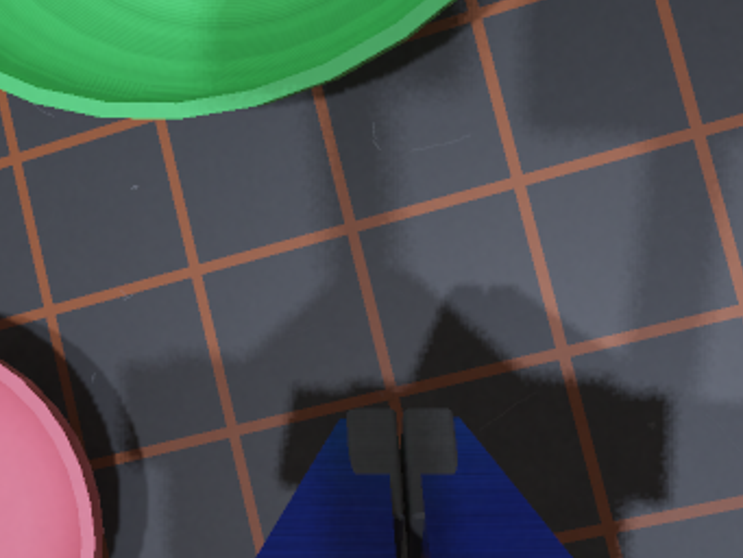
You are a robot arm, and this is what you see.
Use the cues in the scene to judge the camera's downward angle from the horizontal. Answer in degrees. 79°
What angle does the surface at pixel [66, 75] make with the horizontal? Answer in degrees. 65°
